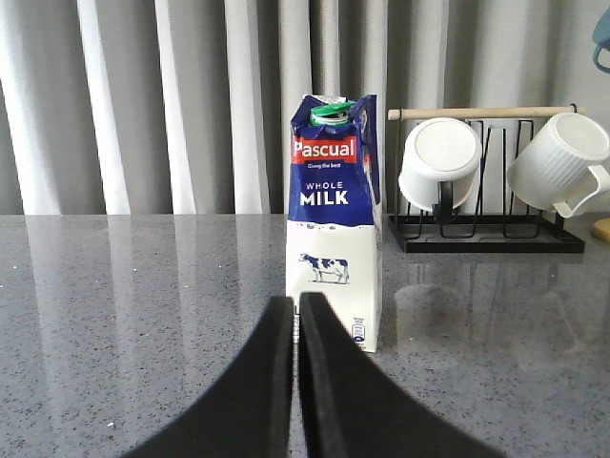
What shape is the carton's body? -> Tall rectangular box
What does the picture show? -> A blue and white milk carton stands on a speckled grey counter, with white mugs on a black rack and a pale curtain behind it.
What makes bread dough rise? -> Yeast
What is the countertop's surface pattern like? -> The countertop is grey with fine speckles all over it.
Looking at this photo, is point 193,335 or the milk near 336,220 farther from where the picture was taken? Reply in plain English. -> My answer is point 193,335.
